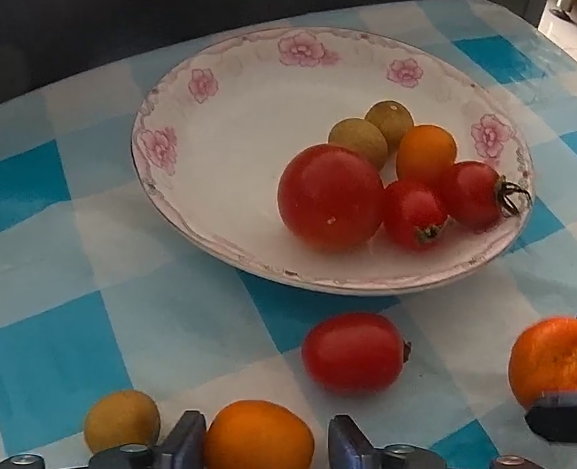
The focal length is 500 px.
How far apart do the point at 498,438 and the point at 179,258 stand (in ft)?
0.493

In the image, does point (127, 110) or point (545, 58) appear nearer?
point (127, 110)

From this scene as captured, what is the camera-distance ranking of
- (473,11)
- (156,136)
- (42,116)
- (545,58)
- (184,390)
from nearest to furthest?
(184,390) → (156,136) → (42,116) → (545,58) → (473,11)

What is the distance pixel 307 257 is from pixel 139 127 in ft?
0.314

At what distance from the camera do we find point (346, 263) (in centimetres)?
20.2

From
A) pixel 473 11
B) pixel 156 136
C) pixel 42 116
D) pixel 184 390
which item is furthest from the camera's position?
pixel 473 11

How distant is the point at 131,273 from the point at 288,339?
0.073 meters

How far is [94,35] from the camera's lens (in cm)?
28.1

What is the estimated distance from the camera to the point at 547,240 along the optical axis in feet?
0.769

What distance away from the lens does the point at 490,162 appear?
23.7 cm

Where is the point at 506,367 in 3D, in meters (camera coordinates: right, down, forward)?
(0.090, 0.052, 0.188)

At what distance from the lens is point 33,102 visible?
0.280 meters

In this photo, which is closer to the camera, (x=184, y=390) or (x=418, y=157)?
(x=184, y=390)

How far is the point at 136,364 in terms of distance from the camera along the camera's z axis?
0.180 meters

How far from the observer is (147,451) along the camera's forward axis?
4.08 inches

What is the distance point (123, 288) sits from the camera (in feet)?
0.659

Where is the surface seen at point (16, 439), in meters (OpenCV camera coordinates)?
(-0.101, 0.073, 0.154)

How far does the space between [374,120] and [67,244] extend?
15.6 cm

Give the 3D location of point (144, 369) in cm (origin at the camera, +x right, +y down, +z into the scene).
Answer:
(-5.4, 5.0, 17.8)

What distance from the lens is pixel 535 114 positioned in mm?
302

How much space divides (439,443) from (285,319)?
7.7 centimetres

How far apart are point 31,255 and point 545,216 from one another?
25.7 centimetres

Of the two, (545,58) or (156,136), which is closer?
(156,136)
